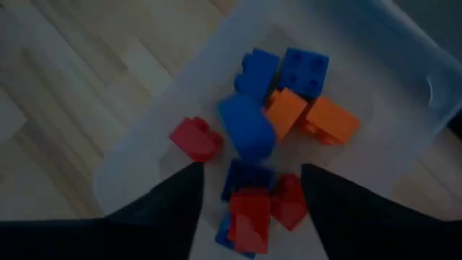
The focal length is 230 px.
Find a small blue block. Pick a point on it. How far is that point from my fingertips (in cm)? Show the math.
Where the fingertips would meet: pixel (256, 170), depth ≈ 10.9 cm
Small blue block: pixel (304, 69), depth ≈ 16.7 cm
Ahead = object depth − fingertip depth = 16.7 − 10.9 = 5.8 cm
Right of the fingertips ≈ 4.0 cm
Down from the fingertips ≈ -6.2 cm
Straight-line distance = √(ahead² + right² + down²) = √(5.8² + 4.0² + (-6.2)²) = 9.4 cm
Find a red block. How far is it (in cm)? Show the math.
Location: (199, 141)
Opposite edges: (180, 123), (214, 155)
Size in pixels = √((214 − 180)² + (155 − 123)²) = 47 px
Physical size ≈ 3.2 cm
Depth = focal length × physical size / size in pixels = 230 × 3.2 / 47 = 15.7 cm
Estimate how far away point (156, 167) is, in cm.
19.6
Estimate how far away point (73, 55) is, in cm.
20.4
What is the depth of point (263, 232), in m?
0.13
